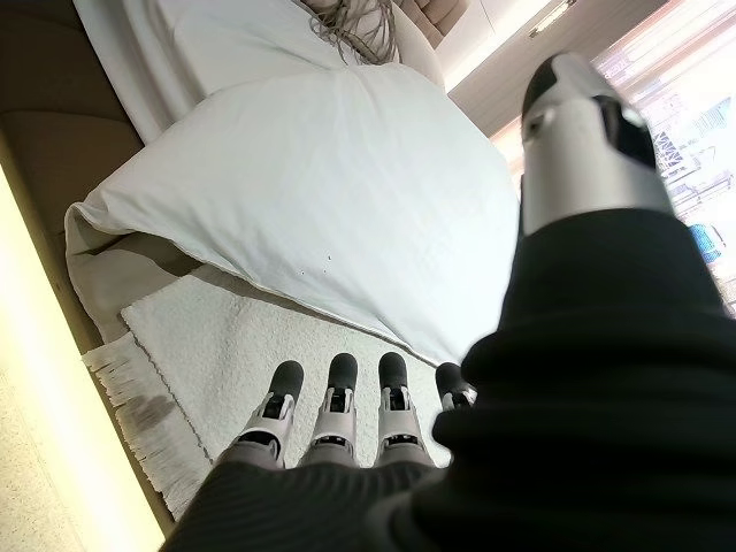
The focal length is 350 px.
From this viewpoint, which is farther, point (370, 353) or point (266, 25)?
point (266, 25)

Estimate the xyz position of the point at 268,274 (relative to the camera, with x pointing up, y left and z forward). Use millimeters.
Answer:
(15, 114, 412)

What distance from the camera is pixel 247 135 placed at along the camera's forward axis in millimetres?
451

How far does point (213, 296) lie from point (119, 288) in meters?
0.105

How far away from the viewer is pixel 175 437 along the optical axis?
379 millimetres

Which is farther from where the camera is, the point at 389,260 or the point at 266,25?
the point at 266,25

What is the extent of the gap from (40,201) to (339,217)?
376 mm

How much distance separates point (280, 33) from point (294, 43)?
0.044 meters

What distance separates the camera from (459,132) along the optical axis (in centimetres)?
76.2

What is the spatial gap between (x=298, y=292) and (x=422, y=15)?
6.259 ft

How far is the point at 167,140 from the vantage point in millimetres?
411

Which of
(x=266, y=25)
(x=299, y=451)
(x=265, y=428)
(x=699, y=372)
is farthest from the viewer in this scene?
(x=266, y=25)

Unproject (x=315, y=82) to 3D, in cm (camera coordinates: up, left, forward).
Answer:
(34.0, 8.4, 58.2)

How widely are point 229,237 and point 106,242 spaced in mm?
153

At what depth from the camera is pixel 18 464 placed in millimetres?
446

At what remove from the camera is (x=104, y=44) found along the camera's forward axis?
56.5 centimetres

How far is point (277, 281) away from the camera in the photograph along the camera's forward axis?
1.360 feet

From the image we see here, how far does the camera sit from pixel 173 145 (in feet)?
1.342

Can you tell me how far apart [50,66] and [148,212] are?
36.6 centimetres

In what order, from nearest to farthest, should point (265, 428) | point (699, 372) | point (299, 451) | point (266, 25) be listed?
point (699, 372)
point (265, 428)
point (299, 451)
point (266, 25)

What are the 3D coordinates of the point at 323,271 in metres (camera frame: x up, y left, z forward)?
(0.018, 0.051, 0.421)

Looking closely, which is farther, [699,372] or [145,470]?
[145,470]

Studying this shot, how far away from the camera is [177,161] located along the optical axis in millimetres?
402
